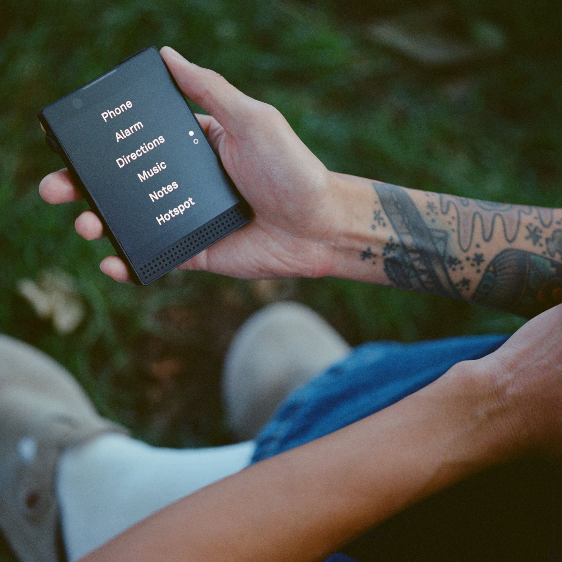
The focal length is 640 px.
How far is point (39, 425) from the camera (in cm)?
38.2
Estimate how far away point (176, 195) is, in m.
0.34
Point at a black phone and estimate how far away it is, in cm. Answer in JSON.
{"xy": [144, 166], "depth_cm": 33.2}
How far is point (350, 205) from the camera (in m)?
0.35
